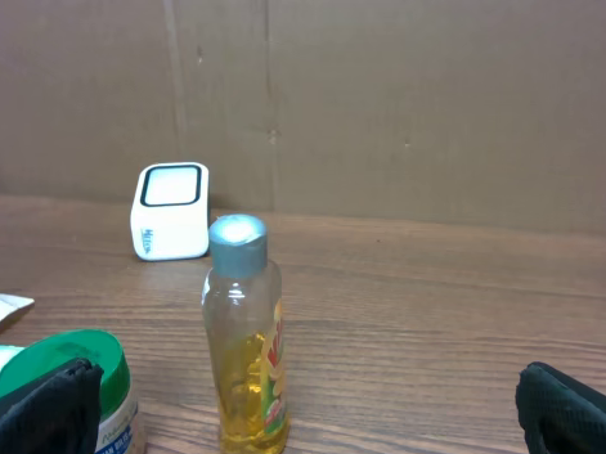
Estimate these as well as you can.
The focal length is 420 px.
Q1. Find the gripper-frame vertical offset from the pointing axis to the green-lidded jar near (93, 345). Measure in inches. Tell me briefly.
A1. Go 3.9 inches down.

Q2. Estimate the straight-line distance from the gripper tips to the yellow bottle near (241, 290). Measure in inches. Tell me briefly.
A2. About 5.4 inches.

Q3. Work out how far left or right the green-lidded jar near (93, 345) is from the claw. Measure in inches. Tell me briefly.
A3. 5.5 inches left, roughly.

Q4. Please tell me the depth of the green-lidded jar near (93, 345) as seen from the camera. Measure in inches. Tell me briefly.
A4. It's about 9.9 inches away.

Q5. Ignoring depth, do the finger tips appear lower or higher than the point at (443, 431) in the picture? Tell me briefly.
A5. In the picture, the finger tips appear higher than the point at (443, 431).

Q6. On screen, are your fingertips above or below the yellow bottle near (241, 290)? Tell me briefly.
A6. In the picture, the fingertips are below the yellow bottle near (241, 290).

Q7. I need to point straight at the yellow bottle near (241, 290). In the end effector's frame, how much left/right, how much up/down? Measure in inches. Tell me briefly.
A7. Go 1.7 inches left and 2.1 inches down.

